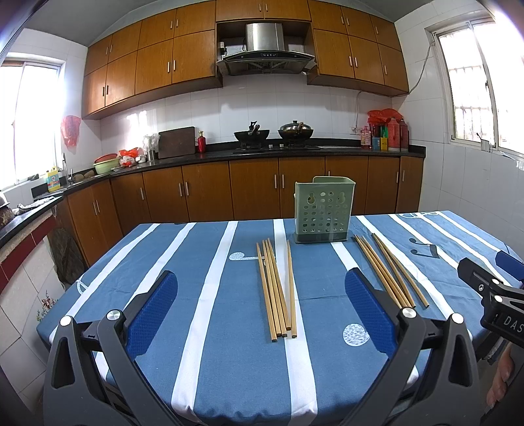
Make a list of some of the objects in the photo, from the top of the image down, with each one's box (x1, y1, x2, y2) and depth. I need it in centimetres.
- stainless steel range hood: [217, 23, 316, 75], 127.3 cm
- wooden cabinet: [172, 30, 216, 83], 129.5 cm
- wooden cabinet: [135, 40, 173, 94], 129.1 cm
- dark cutting board: [159, 126, 196, 159], 184.0 cm
- wooden cabinet: [395, 156, 423, 213], 155.0 cm
- wooden cabinet: [325, 156, 368, 215], 152.8 cm
- wooden cabinet: [365, 157, 400, 215], 154.5 cm
- wooden cabinet: [278, 157, 325, 218], 151.4 cm
- wooden cabinet: [229, 159, 280, 220], 154.9 cm
- wooden cabinet: [182, 162, 234, 222], 152.0 cm
- wooden cabinet: [142, 167, 189, 223], 150.2 cm
- wooden cabinet: [111, 173, 151, 235], 148.9 cm
- blue striped tablecloth: [37, 211, 519, 425], 18.9 cm

